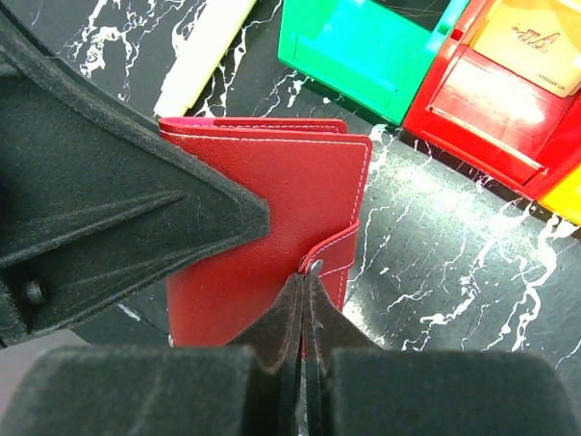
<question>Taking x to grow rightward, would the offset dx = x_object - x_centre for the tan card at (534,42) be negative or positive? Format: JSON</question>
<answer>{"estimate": "positive"}</answer>
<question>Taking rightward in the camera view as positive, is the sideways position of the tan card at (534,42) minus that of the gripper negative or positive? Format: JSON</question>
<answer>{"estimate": "positive"}</answer>
